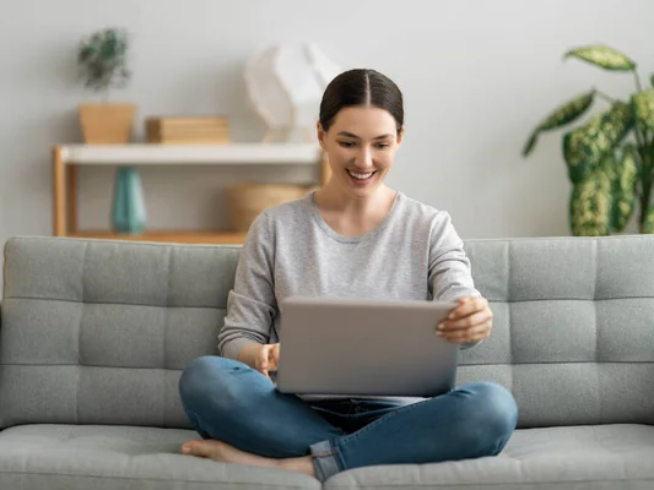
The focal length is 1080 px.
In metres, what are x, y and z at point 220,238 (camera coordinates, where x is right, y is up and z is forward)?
(-0.40, 0.03, 4.04)

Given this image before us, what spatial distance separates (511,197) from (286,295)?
2.21 metres

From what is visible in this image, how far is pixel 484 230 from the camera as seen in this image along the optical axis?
4.21 metres

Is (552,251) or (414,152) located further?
(414,152)

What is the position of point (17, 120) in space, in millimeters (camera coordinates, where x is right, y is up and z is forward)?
(-1203, 484, 4208)

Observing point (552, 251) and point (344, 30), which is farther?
point (344, 30)

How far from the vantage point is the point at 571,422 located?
7.38 feet

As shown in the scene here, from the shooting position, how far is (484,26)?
4.13 m

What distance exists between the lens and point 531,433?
2.20 m

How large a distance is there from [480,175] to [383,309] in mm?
2490

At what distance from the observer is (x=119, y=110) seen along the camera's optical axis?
406 cm

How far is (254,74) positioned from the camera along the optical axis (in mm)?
4062

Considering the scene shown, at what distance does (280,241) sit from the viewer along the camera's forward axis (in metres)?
2.21

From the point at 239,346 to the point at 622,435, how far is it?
773mm

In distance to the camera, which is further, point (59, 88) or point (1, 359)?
point (59, 88)

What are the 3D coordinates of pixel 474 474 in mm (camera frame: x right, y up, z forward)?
(251, -393, 1848)

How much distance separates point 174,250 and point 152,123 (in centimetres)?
176

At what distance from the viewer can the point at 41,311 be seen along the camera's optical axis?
230 cm

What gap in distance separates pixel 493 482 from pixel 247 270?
26.4 inches

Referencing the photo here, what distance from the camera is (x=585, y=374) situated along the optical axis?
225 centimetres

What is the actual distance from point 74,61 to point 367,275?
2.41 meters
